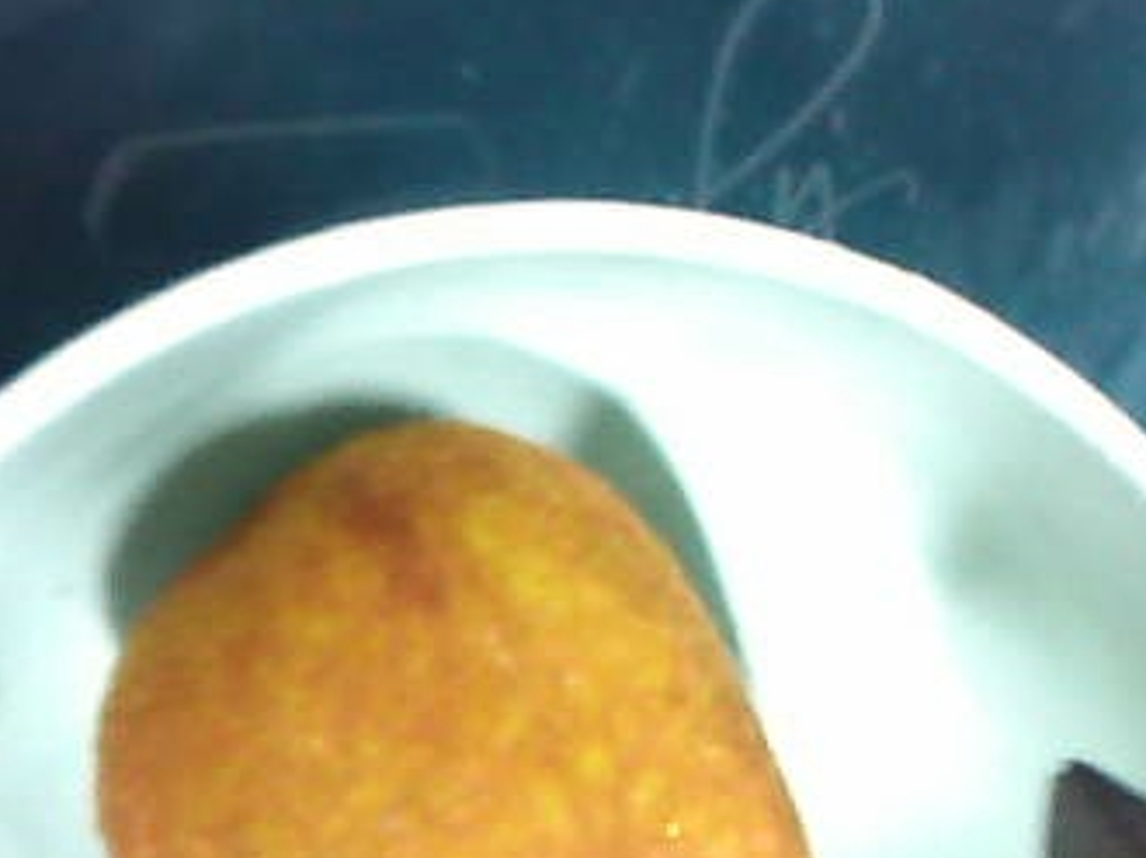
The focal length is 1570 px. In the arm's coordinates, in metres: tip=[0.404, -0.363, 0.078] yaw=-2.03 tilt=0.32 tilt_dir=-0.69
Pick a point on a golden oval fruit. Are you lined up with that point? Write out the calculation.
Golden oval fruit: at (460, 831)
Going straight down, the gripper lands at: (529, 815)
Error right in the image ≈ -0.006 m
Error up in the image ≈ -0.002 m
Image right, in the arm's axes = (cos(yaw), sin(yaw)) = (cos(-2.03), sin(-2.03)) = (-0.443, -0.896)
Image up, in the arm's axes = (-sin(yaw), cos(yaw)) = (0.896, -0.443)
Move = error right * image right + error up * image up = -0.006 * (-0.443, -0.896) + (-0.002) * (0.896, -0.443) = (0.001, 0.006) m
New position = tip + move = (0.404, -0.363) + (0.001, 0.006) = (0.405, -0.357) m
Distance to move = sqrt(0.001^2 + 0.006^2) = 0.006 m
Lined up (within 0.02 m)? 0.006 < 0.02, so yes
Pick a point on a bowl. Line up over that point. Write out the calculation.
Bowl: at (1012, 609)
Going straight down, the gripper lands at: (529, 815)
Error right in the image ≈ 0.048 m
Error up in the image ≈ 0.011 m
Image right, in the arm's axes = (cos(yaw), sin(yaw)) = (cos(-2.03), sin(-2.03)) = (-0.443, -0.896)
Image up, in the arm's axes = (-sin(yaw), cos(yaw)) = (0.896, -0.443)
Move = error right * image right + error up * image up = 0.048 * (-0.443, -0.896) + 0.011 * (0.896, -0.443) = (-0.011, -0.048) m
New position = tip + move = (0.404, -0.363) + (-0.011, -0.048) = (0.393, -0.411) m
Distance to move = sqrt((-0.011)^2 + (-0.048)^2) = 0.049 m
Already lined up (within 0.02 m)? 0.049 >= 0.02, so no
